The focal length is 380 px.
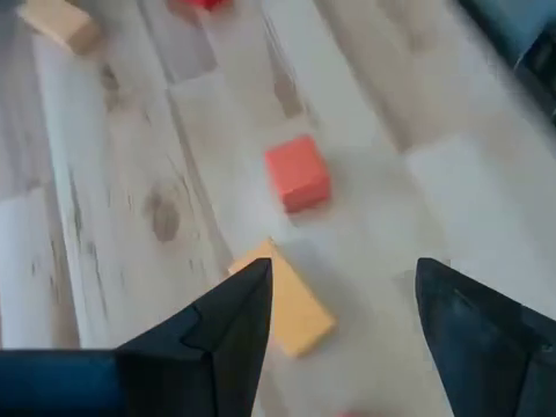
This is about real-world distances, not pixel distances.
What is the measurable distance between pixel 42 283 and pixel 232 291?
210 mm

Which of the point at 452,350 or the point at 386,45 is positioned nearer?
the point at 452,350

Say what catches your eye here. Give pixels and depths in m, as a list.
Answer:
- red cube (297,174): 0.209 m
- yellow long block (291,312): 0.198 m

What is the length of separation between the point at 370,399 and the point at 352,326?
38 mm

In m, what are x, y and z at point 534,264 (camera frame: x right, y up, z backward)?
(0.146, -0.032, -0.200)

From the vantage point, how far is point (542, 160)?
0.220 metres

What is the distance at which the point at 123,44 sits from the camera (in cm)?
30.6

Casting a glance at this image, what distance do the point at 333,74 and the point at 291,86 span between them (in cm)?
3.1

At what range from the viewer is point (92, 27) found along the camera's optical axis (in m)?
0.311

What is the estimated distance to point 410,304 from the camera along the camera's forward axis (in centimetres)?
20.4

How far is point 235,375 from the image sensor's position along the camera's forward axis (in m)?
0.072

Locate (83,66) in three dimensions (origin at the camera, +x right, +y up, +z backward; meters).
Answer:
(-0.148, 0.109, -0.303)

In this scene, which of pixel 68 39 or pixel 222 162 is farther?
pixel 68 39

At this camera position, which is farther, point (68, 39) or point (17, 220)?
point (68, 39)

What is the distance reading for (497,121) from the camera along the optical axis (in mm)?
234

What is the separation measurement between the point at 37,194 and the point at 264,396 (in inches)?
7.91

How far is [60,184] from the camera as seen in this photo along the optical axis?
0.876 ft

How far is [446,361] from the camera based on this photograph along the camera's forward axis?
0.085m
